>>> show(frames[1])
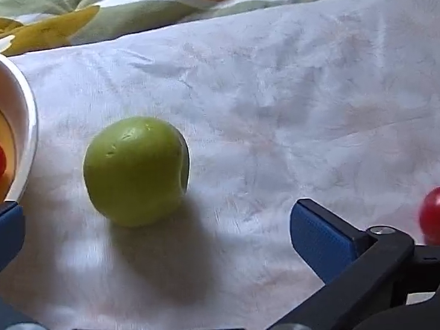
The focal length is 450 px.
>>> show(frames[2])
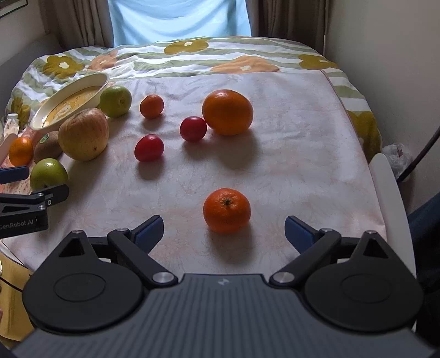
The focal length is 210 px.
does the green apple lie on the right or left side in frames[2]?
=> Left
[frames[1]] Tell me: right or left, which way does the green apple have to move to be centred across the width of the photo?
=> Right
